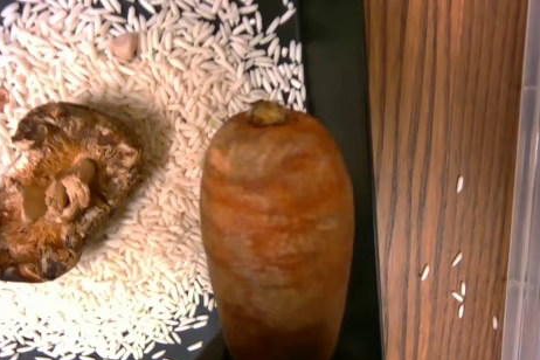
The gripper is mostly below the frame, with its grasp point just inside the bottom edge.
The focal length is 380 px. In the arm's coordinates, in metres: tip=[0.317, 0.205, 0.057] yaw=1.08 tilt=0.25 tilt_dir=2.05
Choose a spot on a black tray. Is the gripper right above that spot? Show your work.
Black tray: at (329, 28)
Where the gripper would land: (275, 346)
Offset right in the picture ≈ 0.026 m
Offset up in the picture ≈ 0.087 m
Picture right, in the arm's axes = (cos(yaw), sin(yaw)) = (cos(1.08), sin(1.08)) = (0.471, 0.882)
Picture up, in the arm's axes = (-sin(yaw), cos(yaw)) = (-0.882, 0.471)
Move = offset right × picture right + offset up × picture up = 0.026 × (0.471, 0.882) + 0.087 × (-0.882, 0.471) = (-0.064, 0.064) m
New position = tip + move = (0.317, 0.205) + (-0.064, 0.064) = (0.253, 0.269) m
Length of the move = √((-0.064)² + 0.064²) = 0.091 m
Lined up (within 0.02 m)? 0.091 ≥ 0.02, so no
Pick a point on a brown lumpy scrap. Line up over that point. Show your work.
Brown lumpy scrap: at (33, 220)
Where the gripper would land: (275, 346)
Offset right in the picture ≈ -0.074 m
Offset up in the picture ≈ 0.023 m
Picture right, in the arm's axes = (cos(yaw), sin(yaw)) = (cos(1.08), sin(1.08)) = (0.471, 0.882)
Picture up, in the arm's axes = (-sin(yaw), cos(yaw)) = (-0.882, 0.471)
Move = offset right × picture right + offset up × picture up = -0.074 × (0.471, 0.882) + 0.023 × (-0.882, 0.471) = (-0.055, -0.054) m
New position = tip + move = (0.317, 0.205) + (-0.055, -0.054) = (0.262, 0.151) m
Length of the move = √((-0.055)² + (-0.054)²) = 0.077 m
Lined up to begin with (within 0.02 m)? 0.077 ≥ 0.02, so no
